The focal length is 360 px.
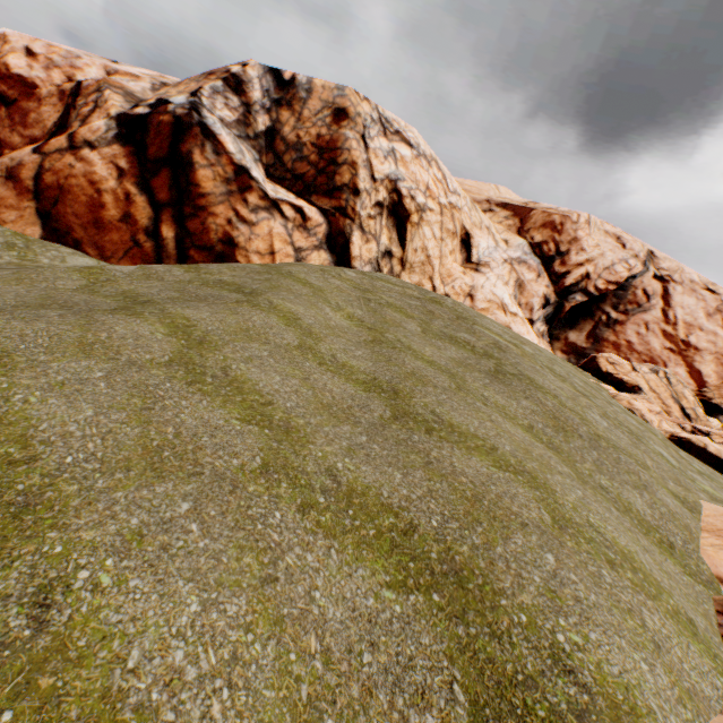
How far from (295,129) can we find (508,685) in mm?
24810

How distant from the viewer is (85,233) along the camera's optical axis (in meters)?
18.8

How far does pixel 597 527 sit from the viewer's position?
5751mm

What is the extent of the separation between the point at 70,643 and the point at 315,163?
74.5ft

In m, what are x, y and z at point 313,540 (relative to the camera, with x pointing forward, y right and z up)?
(3.93, -0.51, -1.94)

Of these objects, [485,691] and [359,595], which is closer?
[485,691]

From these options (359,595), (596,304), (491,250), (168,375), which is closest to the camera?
(359,595)

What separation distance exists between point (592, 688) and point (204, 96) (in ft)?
84.9

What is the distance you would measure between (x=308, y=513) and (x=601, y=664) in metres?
3.13

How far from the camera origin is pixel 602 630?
3.64 metres

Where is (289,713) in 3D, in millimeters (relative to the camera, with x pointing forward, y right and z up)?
(2590, -516, -2512)

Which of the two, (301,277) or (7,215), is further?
(7,215)

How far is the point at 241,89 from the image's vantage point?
20.7 m

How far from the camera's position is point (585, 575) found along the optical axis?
4.38 meters

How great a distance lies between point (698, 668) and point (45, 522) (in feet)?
22.9

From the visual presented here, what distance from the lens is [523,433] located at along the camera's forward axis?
8523 mm

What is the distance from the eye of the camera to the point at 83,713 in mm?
2155

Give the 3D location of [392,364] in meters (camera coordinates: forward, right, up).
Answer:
(9.68, 0.82, -0.09)

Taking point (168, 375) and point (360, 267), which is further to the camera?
point (360, 267)

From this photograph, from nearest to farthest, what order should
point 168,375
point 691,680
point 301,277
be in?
point 691,680, point 168,375, point 301,277

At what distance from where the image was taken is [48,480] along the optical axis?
11.9ft

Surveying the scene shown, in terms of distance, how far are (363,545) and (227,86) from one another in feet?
82.2

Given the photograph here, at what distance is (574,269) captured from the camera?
109 ft
